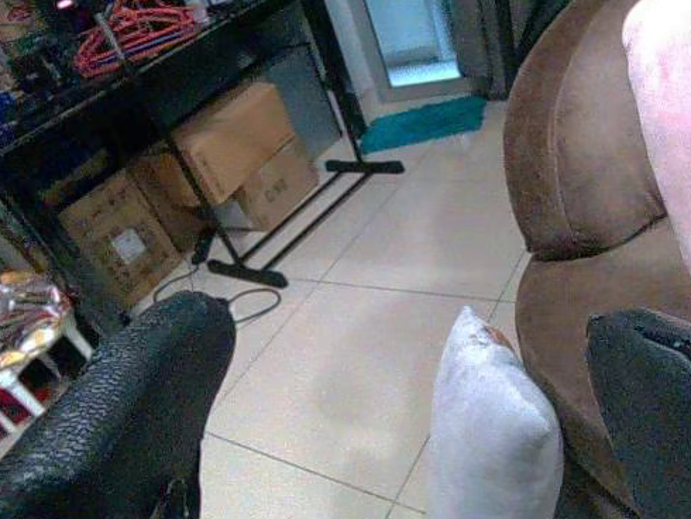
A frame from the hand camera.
- If I'm looking through this camera, how far away is the point at <130, 380> (centimetres)?
- 7 centimeters
- please estimate depth for the point at <93, 433>
Answer in centimetres.
- 6 centimeters
- Of the point at <136, 406> and the point at <121, 55>, which has the smaller depth?
- The point at <136, 406>
- does the point at <560, 253> exceed 200 centimeters in distance from the camera
- No
- The point at <327, 467>: how much farther than the point at <535, 96> (centimetres)?
- 34 centimeters
